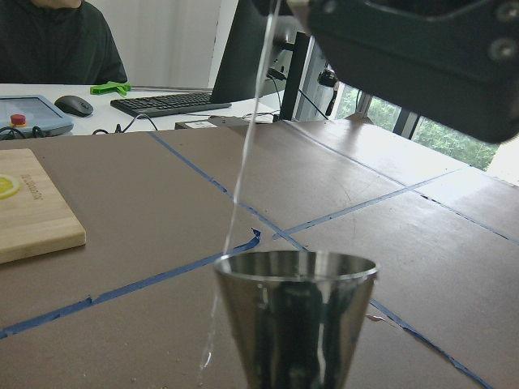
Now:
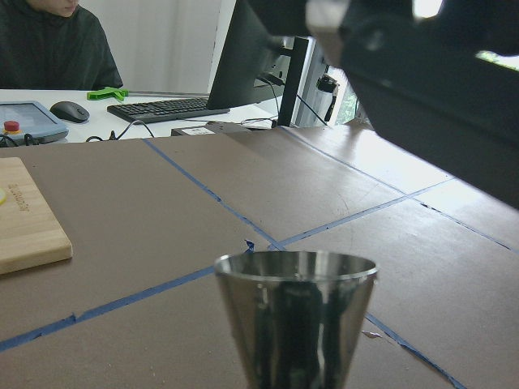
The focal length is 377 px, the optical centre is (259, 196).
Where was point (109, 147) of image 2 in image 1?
[115, 140]
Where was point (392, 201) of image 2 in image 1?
[392, 193]
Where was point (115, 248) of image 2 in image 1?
[126, 235]
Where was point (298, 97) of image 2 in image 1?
[299, 92]
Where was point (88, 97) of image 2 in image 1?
[92, 92]
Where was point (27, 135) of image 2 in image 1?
[35, 128]
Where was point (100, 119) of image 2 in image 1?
[104, 113]
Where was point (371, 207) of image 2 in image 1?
[373, 198]
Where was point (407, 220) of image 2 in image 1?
[408, 210]
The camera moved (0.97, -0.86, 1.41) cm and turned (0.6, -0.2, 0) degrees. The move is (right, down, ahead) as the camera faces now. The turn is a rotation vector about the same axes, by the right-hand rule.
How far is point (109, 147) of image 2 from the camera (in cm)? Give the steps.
Same point in image 1: (115, 140)
Lens distortion: small
Corrected for the turn = (115, 140) rotated by (-0.6, 0.2, 0) degrees = (117, 144)
Parallax in x = 117 - 109 = 8 px, too small to triangulate
Depth by eye ≈ 68.7 cm
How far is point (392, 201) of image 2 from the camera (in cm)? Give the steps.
Same point in image 1: (392, 193)
Lens distortion: small
Corrected for the turn = (392, 193) rotated by (-0.6, 0.2, 0) degrees = (393, 197)
Parallax in y = 197 - 201 = -4 px, too small to triangulate
Depth by eye ≈ 75.0 cm
